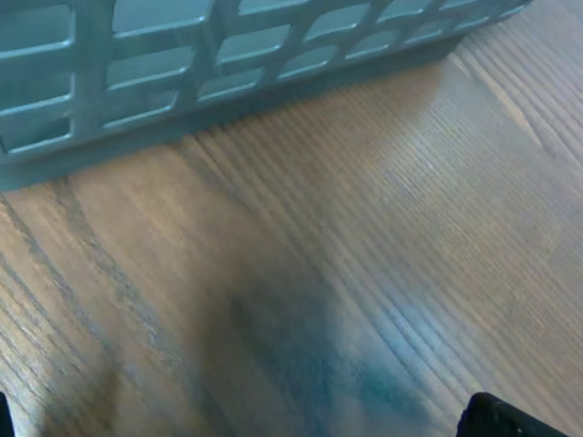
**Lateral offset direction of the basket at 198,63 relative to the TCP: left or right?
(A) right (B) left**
(B) left

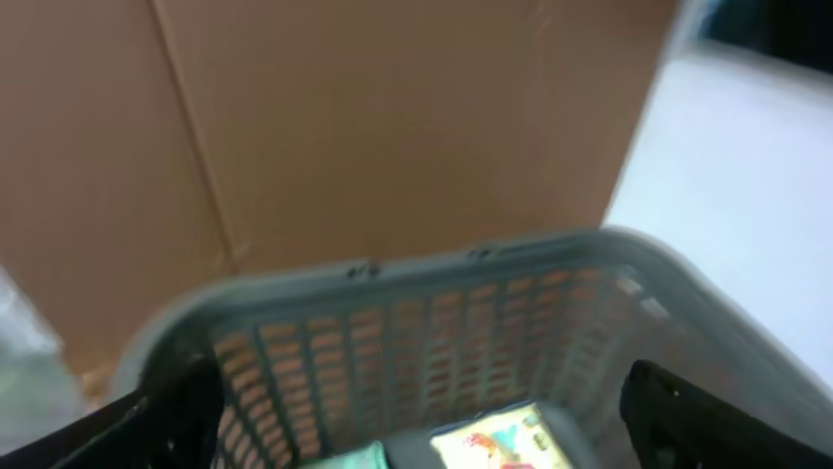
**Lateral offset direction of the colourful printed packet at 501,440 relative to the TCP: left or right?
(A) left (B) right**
(B) right

